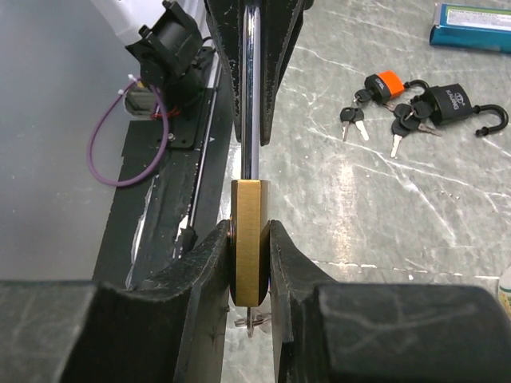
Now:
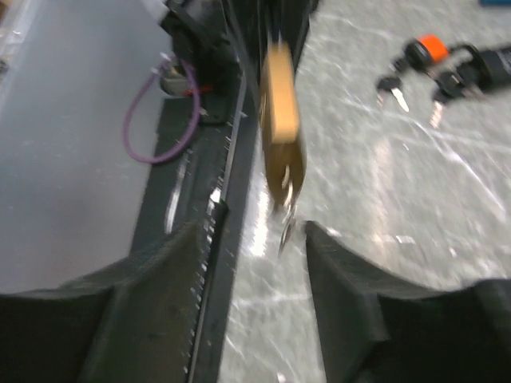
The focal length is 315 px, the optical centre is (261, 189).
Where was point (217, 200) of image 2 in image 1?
[184, 226]
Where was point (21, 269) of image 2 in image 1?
out of view
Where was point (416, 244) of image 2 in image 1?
[377, 270]
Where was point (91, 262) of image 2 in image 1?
hidden
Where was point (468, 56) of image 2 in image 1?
[422, 92]
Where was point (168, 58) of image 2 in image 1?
[136, 79]
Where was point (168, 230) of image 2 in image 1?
[133, 258]
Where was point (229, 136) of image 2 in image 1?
[198, 162]
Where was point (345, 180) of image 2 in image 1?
[311, 208]
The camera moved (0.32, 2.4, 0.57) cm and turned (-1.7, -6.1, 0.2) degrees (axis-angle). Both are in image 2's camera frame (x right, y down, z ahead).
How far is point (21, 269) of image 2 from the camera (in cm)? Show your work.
Same point in image 1: out of view, so can't triangulate
Depth ≈ 46.5 cm
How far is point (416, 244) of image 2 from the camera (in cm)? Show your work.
Same point in image 1: (377, 270)
Lens distortion: small
Corrected for the turn = (377, 270) rotated by (1.7, 6.1, -0.2) degrees = (416, 263)
Shift in y = 263 − 244 = 19 px
Pixels from centre = 263 − 189 = 74 px
Depth = (focal length × move down − pixels from centre × move ahead) ÷ shift = (315 × 2.4 − 74 × 0.57) ÷ 19 = (756 − 42.18) ÷ 19 = 713.82 ÷ 19 = 37.6 cm
